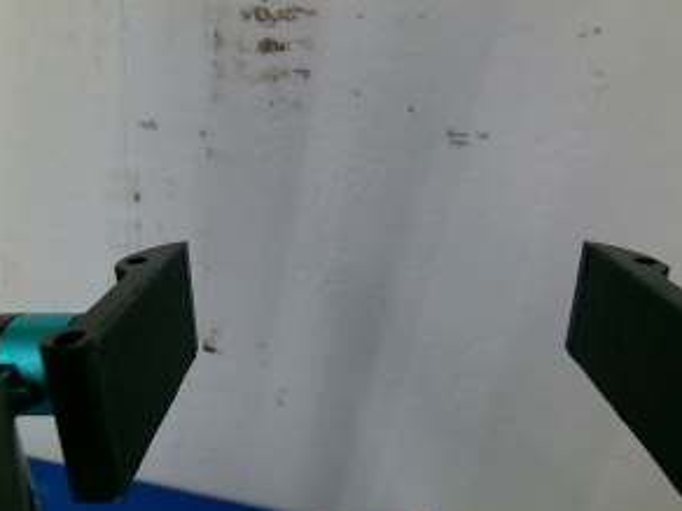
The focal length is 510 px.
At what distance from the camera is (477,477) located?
0.24 meters

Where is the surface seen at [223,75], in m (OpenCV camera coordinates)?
(-0.047, -0.072, 0.203)

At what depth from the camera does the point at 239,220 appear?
219 mm

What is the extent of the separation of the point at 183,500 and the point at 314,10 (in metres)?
0.24

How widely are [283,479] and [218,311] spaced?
0.313 ft

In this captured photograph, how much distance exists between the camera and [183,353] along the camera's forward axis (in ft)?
0.33

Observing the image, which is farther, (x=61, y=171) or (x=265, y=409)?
(x=265, y=409)

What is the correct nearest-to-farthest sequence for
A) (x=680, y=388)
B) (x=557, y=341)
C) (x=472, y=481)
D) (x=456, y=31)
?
(x=680, y=388), (x=456, y=31), (x=557, y=341), (x=472, y=481)

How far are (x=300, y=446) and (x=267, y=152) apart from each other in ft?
0.47

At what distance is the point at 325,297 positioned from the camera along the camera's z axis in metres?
0.23

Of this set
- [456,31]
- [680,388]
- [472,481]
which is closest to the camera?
[680,388]

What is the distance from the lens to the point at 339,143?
206 millimetres

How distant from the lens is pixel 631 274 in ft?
0.29

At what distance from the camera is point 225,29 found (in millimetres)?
198

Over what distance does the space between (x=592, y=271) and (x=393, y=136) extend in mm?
115

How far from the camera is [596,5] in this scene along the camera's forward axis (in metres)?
0.18

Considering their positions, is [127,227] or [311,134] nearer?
[311,134]

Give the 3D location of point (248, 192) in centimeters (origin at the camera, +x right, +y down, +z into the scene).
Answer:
(-3.9, -2.7, 21.6)

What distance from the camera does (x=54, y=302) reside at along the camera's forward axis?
0.791 ft

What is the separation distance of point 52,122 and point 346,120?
0.415 ft

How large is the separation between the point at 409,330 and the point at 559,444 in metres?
0.09

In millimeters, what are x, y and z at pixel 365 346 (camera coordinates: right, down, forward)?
(11, 41, 230)

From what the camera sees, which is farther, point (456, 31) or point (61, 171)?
point (61, 171)
